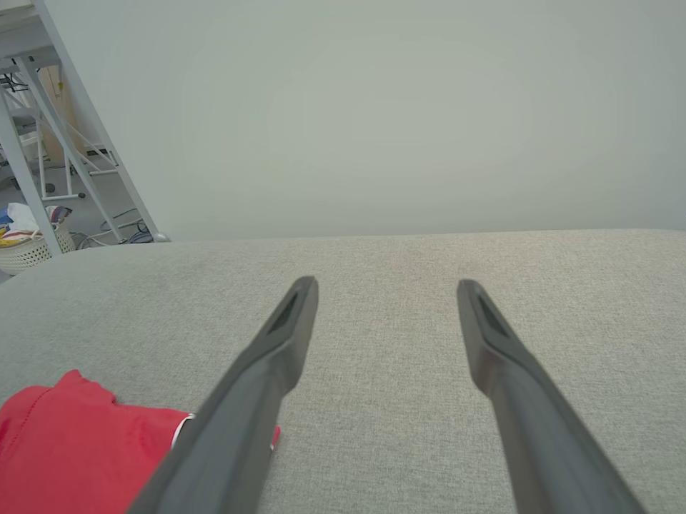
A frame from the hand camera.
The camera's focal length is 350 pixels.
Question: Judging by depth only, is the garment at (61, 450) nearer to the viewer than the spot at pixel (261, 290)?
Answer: Yes

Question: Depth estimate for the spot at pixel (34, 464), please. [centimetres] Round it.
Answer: It's about 24 cm away.

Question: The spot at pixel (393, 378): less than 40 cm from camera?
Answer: Yes

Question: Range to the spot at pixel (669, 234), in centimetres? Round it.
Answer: I'd estimate 41 cm.

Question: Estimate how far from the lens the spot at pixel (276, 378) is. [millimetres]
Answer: Maybe 78 mm.

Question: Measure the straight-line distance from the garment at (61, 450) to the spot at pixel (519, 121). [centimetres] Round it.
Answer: Estimated: 67 cm.

